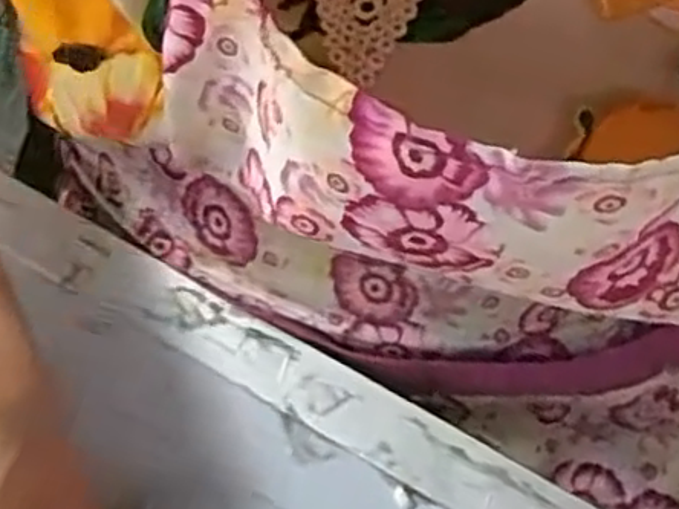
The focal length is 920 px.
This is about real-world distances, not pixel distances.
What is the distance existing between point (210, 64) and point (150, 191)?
0.351 ft

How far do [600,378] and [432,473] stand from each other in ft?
0.222

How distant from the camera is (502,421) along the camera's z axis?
0.363 m

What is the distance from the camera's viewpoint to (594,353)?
32.3 cm

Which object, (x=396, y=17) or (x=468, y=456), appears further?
(x=468, y=456)

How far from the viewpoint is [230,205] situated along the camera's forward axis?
0.304 metres

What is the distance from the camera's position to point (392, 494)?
31.6 centimetres

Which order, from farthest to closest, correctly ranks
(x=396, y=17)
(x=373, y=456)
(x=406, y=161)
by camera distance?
(x=373, y=456) > (x=396, y=17) > (x=406, y=161)

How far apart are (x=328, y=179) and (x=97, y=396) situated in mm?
162

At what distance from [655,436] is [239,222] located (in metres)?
0.185

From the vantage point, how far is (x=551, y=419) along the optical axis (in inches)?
14.36

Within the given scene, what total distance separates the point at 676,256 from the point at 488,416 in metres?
0.164

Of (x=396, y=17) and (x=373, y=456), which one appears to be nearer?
(x=396, y=17)

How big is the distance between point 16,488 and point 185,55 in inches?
4.77

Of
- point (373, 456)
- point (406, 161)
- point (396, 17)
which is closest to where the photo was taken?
point (406, 161)

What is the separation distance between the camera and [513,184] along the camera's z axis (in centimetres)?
17.6

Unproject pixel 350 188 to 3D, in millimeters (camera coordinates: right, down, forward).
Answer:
(2, -14, 194)

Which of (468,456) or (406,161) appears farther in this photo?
(468,456)

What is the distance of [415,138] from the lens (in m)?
0.172

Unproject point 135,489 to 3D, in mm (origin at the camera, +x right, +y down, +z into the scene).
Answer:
(-69, 78, 311)

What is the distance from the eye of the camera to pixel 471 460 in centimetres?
31.9

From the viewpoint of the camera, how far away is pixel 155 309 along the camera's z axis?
333mm

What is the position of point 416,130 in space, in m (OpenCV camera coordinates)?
(0.014, -0.023, 0.170)
